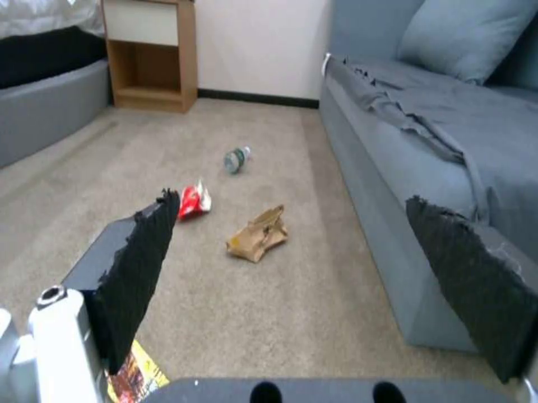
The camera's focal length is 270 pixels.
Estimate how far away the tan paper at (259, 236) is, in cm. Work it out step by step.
Physical size ≈ 15.6 cm
Endpoints: (235, 255), (281, 220)
Size in pixels = sqrt((281 - 235)^2 + (255 - 220)^2) = 58 px
Distance = focal length * physical size / size in pixels = 270 * 15.6 / 58 = 72.6 cm
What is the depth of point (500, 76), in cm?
110.3
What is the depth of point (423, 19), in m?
1.305
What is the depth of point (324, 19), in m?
1.680
